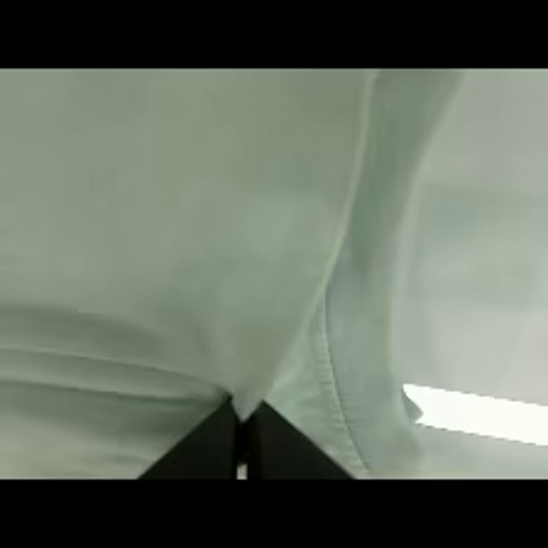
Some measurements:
Input: Which is at less depth: the spot at pixel 414,382 or the spot at pixel 42,94?
Output: The spot at pixel 42,94 is nearer the lens.
Input: So how far away from us is the spot at pixel 343,86 in this picture (millimeters)?
Output: That's 169 mm.
Input: How much distance lies between the spot at pixel 343,86 and the spot at pixel 42,94, point to point (millimeters)?
Output: Somewhere around 97 mm.
Input: Can you tell me whether the spot at pixel 375,338 or the spot at pixel 448,155 is closer to the camera?
Output: That would be the spot at pixel 448,155.
Input: Taking depth into account, what's the distance between the spot at pixel 414,382 and the spot at pixel 148,101 (millimeters)?
Output: They're about 139 mm apart.
Input: Where along the depth axis is the spot at pixel 148,101, counting from the camera (millimeters)?
Output: Depth: 180 mm.
